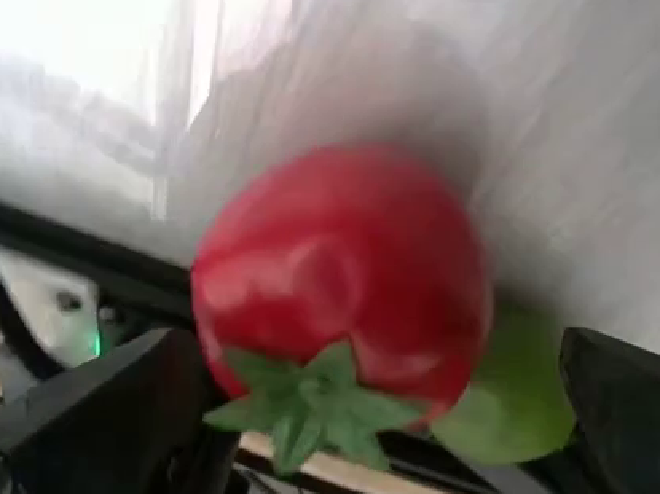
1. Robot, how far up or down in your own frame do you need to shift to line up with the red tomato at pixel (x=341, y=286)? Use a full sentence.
In the gripper's frame, the red tomato at pixel (x=341, y=286) sits relative to its pointing line, up or down, at 2.1 cm up.
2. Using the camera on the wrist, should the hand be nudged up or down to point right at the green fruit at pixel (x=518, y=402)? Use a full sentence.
For the jaws to point directly at the green fruit at pixel (x=518, y=402), the camera frame direction is down.
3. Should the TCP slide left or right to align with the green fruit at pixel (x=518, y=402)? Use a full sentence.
Measured against the claw, the green fruit at pixel (x=518, y=402) lies right.
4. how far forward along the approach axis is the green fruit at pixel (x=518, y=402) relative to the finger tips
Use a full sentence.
The axial distance from the jaws to the green fruit at pixel (x=518, y=402) is 2.1 cm.
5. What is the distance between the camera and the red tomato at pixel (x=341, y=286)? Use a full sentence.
The distance between the lens and the red tomato at pixel (x=341, y=286) is 9.1 cm.
